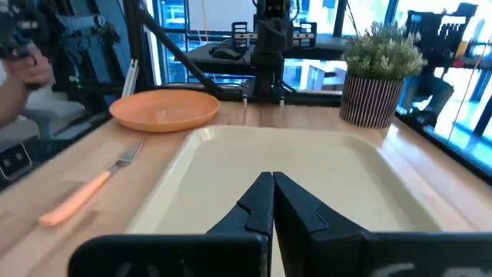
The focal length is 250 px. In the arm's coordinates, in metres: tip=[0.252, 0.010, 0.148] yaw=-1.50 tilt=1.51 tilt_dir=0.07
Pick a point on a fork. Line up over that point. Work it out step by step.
Fork: at (71, 206)
Where the gripper would land: below the image
Error right in the image ~ -0.228 m
Error up in the image ~ 0.155 m
Image right, in the arm's axes = (cos(yaw), sin(yaw)) = (cos(-1.50), sin(-1.50)) = (0.071, -0.997)
Image up, in the arm's axes = (-sin(yaw), cos(yaw)) = (0.997, 0.071)
Move = error right * image right + error up * image up = -0.228 * (0.071, -0.997) + 0.155 * (0.997, 0.071) = (0.138, 0.238) m
New position = tip + move = (0.252, 0.010) + (0.138, 0.238) = (0.390, 0.248) m
Distance to move = sqrt(0.138**2 + 0.238**2) = 0.275 m
Lined up already (within 0.02 m)? 0.275 >= 0.02, so no
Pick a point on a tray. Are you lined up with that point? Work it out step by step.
Tray: at (334, 164)
Where the gripper would land: below the image
Error right in the image ~ 0.143 m
Error up in the image ~ 0.290 m
Image right, in the arm's axes = (cos(yaw), sin(yaw)) = (cos(-1.50), sin(-1.50)) = (0.071, -0.997)
Image up, in the arm's axes = (-sin(yaw), cos(yaw)) = (0.997, 0.071)
Move = error right * image right + error up * image up = 0.143 * (0.071, -0.997) + 0.290 * (0.997, 0.071) = (0.299, -0.122) m
New position = tip + move = (0.252, 0.010) + (0.299, -0.122) = (0.551, -0.112) m
Distance to move = sqrt(0.299**2 + (-0.122)**2) = 0.323 m
Lined up (within 0.02 m)? 0.323 >= 0.02, so no
